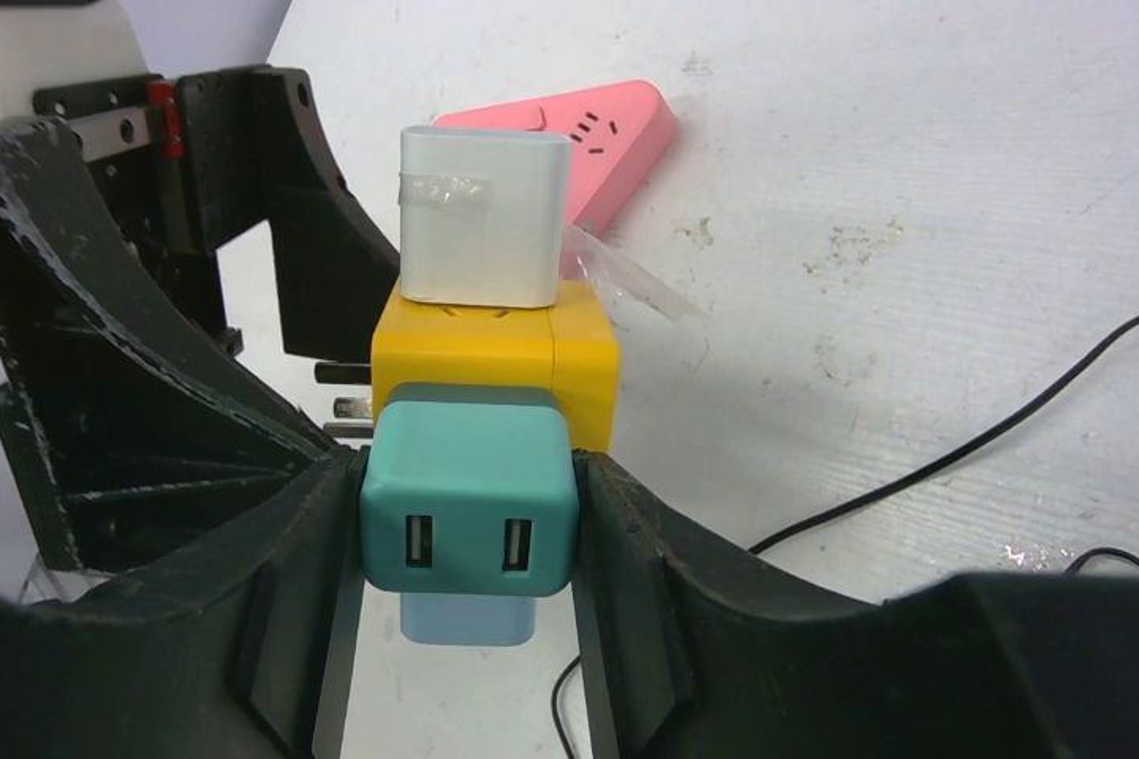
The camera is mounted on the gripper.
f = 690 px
With only the camera's flash as light, would the teal plug located at 470,502 receive more flash light than the pink socket block located at 614,117?
(A) yes (B) no
(A)

For which would a laser rangefinder at the camera measure a shorter light flight time: the teal plug located at 470,502 or the pink socket block located at 614,117?
(A) the pink socket block (B) the teal plug
(B)

